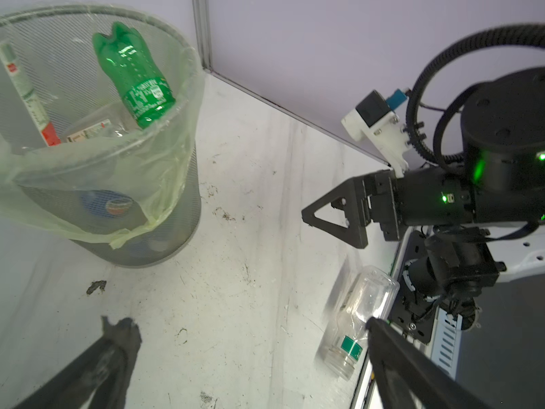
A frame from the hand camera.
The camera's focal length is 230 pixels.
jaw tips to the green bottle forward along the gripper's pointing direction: 10 inches
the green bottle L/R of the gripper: Left
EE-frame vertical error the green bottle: Up: 4 inches
